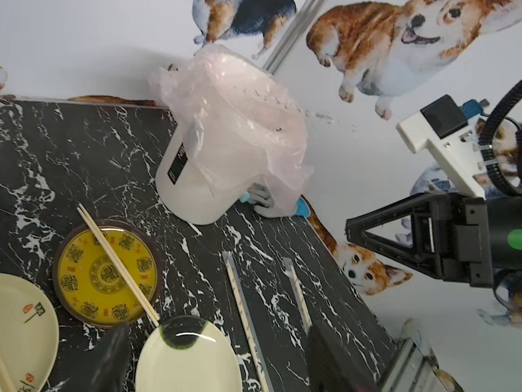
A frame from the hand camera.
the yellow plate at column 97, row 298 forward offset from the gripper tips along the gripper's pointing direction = 217 millimetres
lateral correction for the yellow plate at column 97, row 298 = left
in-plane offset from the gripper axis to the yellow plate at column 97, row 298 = 161 millimetres left and 228 millimetres down
